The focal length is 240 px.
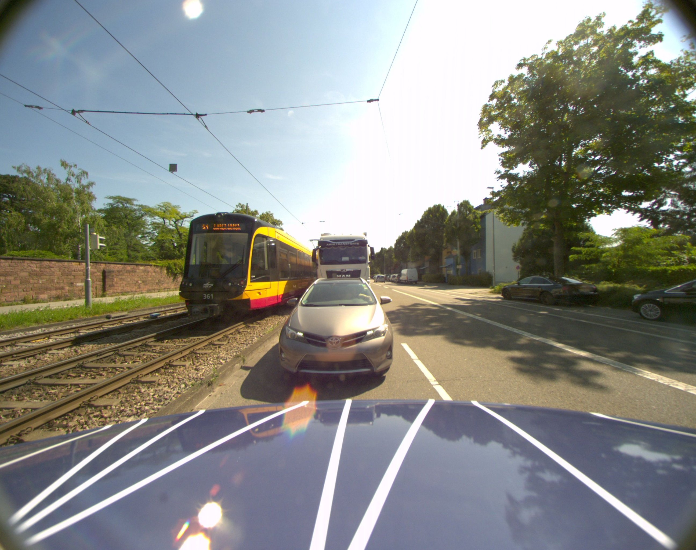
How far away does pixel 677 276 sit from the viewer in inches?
480

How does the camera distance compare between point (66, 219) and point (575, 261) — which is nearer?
point (575, 261)

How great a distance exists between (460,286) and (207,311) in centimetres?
2997

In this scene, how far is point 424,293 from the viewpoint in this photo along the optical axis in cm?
1967

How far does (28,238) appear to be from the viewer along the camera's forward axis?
90.2ft

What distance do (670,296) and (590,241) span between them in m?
14.5

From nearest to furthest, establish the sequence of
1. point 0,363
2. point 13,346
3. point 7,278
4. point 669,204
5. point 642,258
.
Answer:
1. point 0,363
2. point 13,346
3. point 7,278
4. point 642,258
5. point 669,204

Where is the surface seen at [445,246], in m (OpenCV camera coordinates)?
(15.82, -5.10, 40.17)

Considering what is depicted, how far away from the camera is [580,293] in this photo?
1108cm

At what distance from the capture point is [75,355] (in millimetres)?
5276

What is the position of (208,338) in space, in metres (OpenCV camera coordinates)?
(-3.86, 1.67, 6.69)

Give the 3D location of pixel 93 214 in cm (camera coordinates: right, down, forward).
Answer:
(-2738, -677, 2611)

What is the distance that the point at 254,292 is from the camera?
723 cm

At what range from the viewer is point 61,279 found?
40.4ft

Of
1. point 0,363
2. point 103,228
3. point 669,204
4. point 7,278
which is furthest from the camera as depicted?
point 103,228

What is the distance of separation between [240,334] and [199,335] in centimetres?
119

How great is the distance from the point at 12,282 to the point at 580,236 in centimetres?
3188

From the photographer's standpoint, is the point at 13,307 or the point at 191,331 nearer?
the point at 191,331

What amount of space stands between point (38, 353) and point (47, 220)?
37832mm

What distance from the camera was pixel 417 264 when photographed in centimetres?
5855

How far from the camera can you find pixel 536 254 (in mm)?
20621

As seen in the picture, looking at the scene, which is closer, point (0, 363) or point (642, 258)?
point (0, 363)

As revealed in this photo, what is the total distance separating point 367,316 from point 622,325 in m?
9.39
